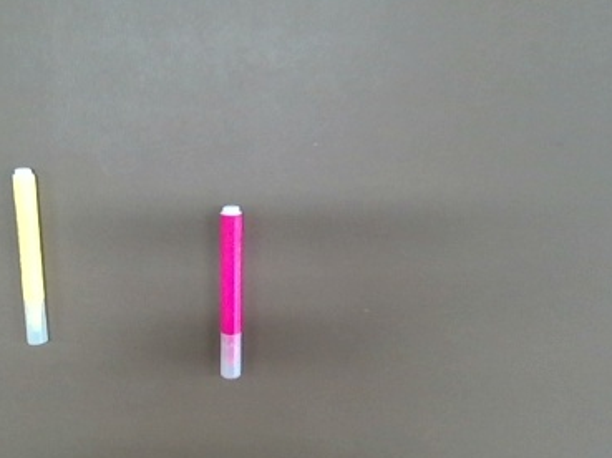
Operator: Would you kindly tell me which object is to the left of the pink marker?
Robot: The yellow marker.
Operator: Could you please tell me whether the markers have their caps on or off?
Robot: Both markers have their caps on.
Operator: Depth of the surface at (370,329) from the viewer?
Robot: 50.3 cm
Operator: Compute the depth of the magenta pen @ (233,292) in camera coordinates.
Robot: 47.6 cm
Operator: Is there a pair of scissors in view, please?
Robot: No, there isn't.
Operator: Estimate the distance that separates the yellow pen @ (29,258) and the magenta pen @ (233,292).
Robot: 15.4 cm
